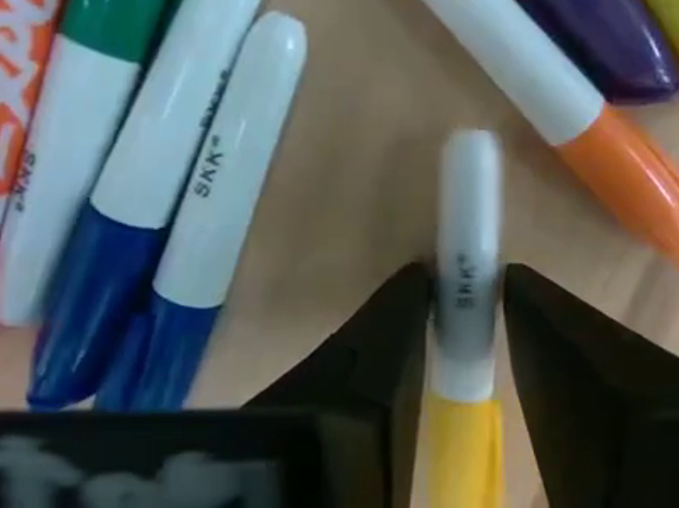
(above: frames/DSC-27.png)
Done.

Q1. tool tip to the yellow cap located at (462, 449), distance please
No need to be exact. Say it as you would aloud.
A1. thirty millimetres

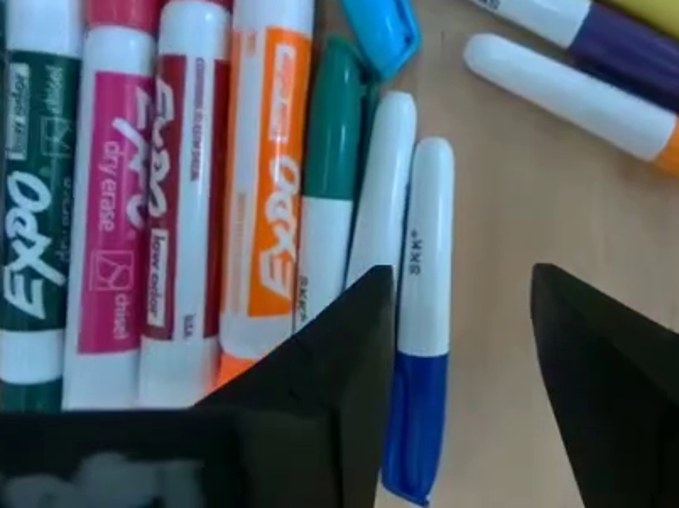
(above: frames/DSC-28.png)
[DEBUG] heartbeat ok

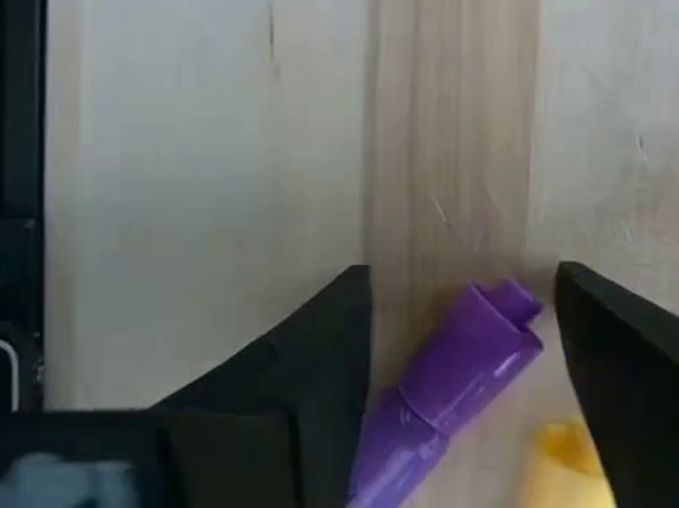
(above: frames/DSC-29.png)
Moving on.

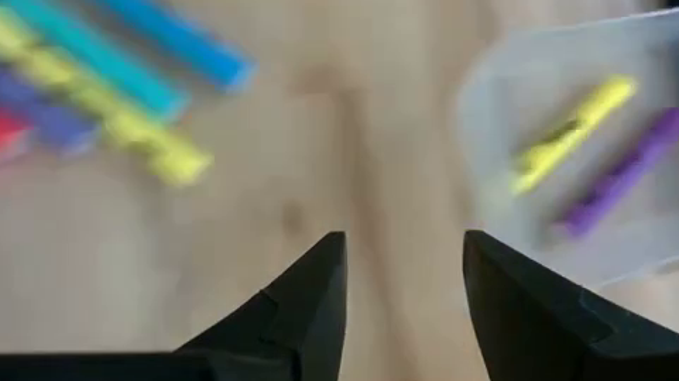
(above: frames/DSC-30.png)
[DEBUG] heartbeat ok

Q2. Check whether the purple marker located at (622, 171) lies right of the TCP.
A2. yes

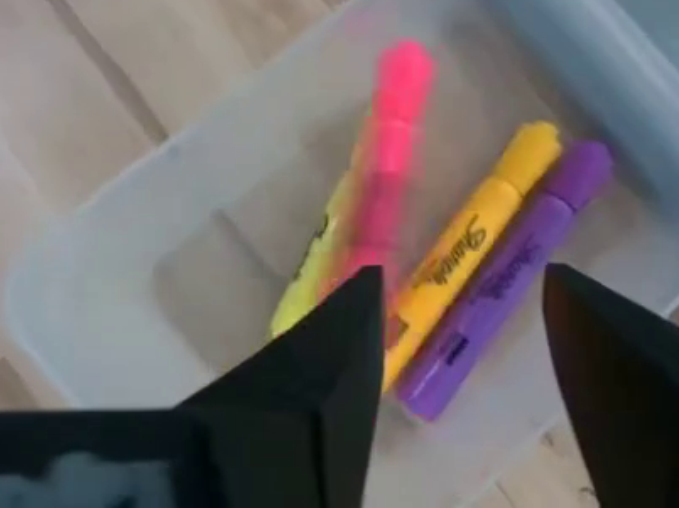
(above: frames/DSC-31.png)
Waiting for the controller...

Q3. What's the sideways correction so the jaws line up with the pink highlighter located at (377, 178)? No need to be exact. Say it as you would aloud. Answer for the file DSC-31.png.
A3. left by twenty-eight millimetres

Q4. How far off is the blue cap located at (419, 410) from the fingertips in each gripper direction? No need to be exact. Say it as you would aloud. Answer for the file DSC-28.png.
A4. left by eleven millimetres; down by thirty-six millimetres; forward by nine millimetres

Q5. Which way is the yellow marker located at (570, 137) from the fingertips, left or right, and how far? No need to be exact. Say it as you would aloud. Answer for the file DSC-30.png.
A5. right by one hundred fifteen millimetres

